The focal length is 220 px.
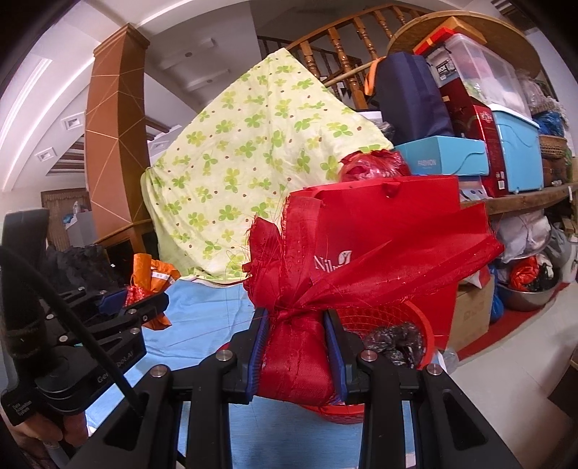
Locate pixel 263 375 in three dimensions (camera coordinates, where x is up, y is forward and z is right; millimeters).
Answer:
(-57, 93, -14)

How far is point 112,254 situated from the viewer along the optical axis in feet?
3.70

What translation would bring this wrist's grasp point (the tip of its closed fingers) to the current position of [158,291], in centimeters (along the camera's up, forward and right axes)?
(0.2, 4.7, -12.5)

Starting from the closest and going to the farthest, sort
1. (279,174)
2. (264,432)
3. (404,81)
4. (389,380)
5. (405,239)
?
1. (389,380)
2. (405,239)
3. (264,432)
4. (404,81)
5. (279,174)

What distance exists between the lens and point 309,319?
0.368 feet

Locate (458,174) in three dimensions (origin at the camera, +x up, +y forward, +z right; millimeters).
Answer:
(222, 454, 459)

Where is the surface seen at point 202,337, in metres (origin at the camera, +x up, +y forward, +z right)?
(-0.250, 0.598, -0.274)

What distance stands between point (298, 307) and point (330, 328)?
2.0 centimetres

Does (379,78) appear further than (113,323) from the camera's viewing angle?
Yes

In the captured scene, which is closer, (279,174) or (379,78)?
(379,78)

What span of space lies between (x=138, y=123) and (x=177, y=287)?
52.14 inches

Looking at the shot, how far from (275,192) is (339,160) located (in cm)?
64.0

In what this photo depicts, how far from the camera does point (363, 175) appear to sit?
51.2 centimetres

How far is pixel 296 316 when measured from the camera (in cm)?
11.3

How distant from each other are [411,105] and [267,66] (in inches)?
42.01

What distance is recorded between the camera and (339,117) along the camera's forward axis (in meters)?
0.76

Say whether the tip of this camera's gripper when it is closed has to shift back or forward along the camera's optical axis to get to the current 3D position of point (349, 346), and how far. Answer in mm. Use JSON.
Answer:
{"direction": "back", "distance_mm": 42}

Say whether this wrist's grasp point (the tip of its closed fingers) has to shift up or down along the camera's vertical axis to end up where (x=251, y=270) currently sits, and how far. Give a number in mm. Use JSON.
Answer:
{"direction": "up", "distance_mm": 26}

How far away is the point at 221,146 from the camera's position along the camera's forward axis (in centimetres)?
118.5

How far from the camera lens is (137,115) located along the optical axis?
1.11 metres

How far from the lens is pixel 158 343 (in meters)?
0.60

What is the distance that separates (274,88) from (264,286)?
1.32 metres

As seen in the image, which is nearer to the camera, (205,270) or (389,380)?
(389,380)

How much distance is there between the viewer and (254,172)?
3.959 ft

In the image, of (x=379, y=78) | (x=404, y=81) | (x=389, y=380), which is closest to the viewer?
(x=389, y=380)

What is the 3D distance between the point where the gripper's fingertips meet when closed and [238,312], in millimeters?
623

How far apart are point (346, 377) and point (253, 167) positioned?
1.28 metres
